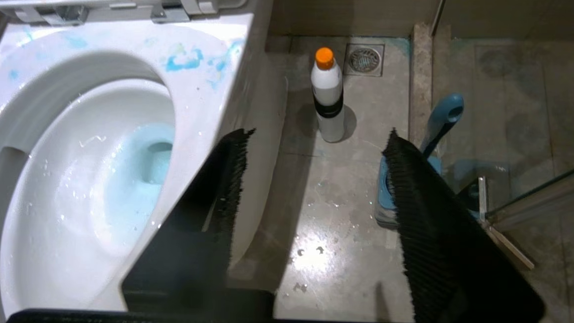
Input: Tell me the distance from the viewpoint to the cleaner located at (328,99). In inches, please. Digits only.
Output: 24.4
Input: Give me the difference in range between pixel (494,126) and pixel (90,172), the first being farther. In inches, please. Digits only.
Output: 8.3
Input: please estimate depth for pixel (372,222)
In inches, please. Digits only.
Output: 28.8
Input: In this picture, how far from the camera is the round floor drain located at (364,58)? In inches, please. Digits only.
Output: 35.6
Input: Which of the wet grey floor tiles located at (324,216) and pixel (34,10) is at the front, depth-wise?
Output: pixel (34,10)
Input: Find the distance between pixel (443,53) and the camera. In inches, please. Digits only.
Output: 32.5
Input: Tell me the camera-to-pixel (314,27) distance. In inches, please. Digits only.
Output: 34.9
